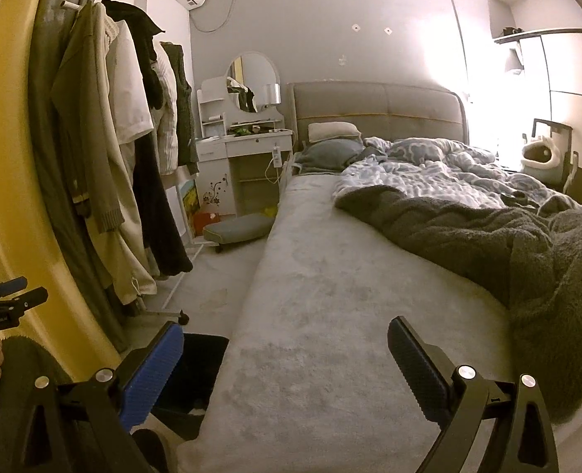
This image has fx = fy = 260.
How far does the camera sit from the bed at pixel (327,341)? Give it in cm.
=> I'd say 31.9 centimeters.
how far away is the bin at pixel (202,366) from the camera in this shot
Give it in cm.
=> Roughly 57.1 centimeters from the viewpoint.
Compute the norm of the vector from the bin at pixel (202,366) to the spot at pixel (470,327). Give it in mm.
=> Somewhere around 605 millimeters.
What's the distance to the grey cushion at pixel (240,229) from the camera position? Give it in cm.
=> Around 161.6 centimeters.
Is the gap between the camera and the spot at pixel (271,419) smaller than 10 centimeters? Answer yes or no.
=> No
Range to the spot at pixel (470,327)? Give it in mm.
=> 289 millimeters, roughly.
